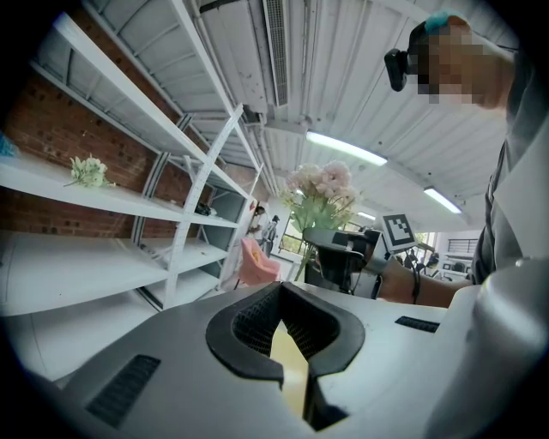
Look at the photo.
What is the Euclidean distance between the point at x=210, y=258 and the point at x=388, y=185? (Unit: m) No need to be exact. -> 3.7 m
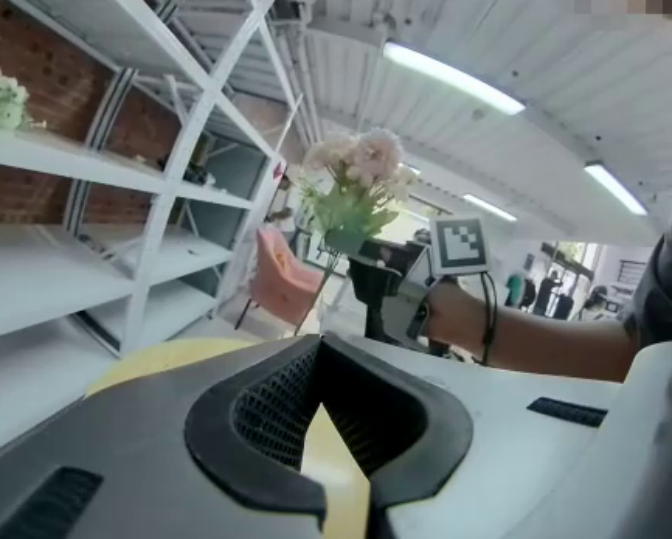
What is the Euclidean distance between the point at x=371, y=204 and the point at x=394, y=90? (Unit: m) No need to be exact. -> 2.9 m
